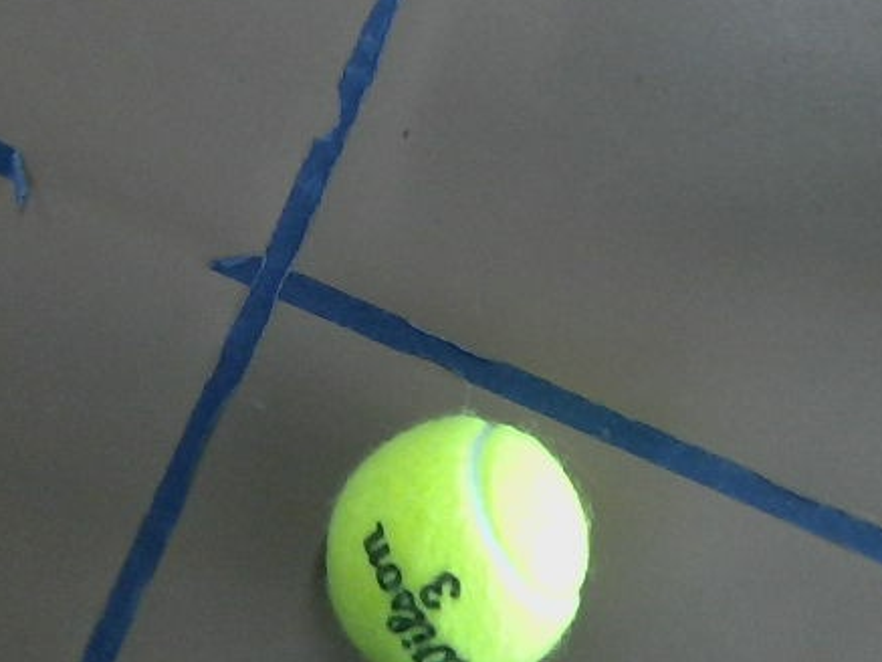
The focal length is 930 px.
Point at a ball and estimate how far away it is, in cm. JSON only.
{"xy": [459, 525], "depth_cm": 22.4}
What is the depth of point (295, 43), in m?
0.296
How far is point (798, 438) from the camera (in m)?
0.283
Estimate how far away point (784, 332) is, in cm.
28.5
